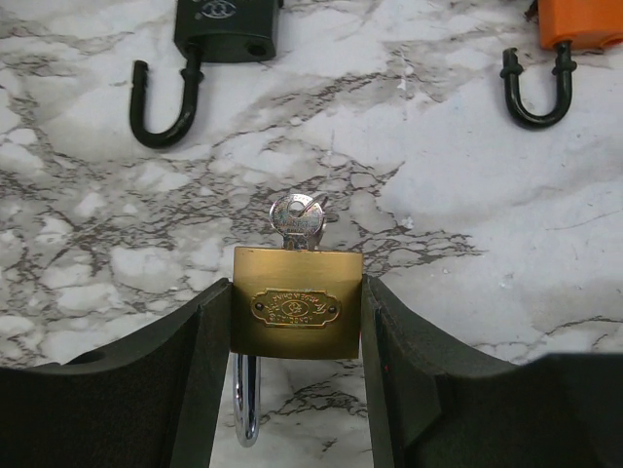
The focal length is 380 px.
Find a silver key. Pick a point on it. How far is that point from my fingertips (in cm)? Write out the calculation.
Where the fingertips would meet: at (296, 286), depth ~ 14.9 cm
Silver key: at (297, 219), depth ~ 15.4 cm
Ahead = object depth - fingertip depth = 15.4 - 14.9 = 0.5 cm
Right of the fingertips ~ 0.0 cm
Down from the fingertips ~ -2.6 cm
Total distance = sqrt(ahead**2 + right**2 + down**2) = sqrt(0.5**2 + 0.0**2 + (-2.6)**2) = 2.6 cm
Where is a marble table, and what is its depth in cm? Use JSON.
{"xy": [467, 195], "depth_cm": 18.8}
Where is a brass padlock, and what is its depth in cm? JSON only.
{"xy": [297, 314], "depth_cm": 13.6}
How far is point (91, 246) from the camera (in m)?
0.20
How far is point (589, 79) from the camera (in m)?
0.20
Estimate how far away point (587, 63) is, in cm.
19.7
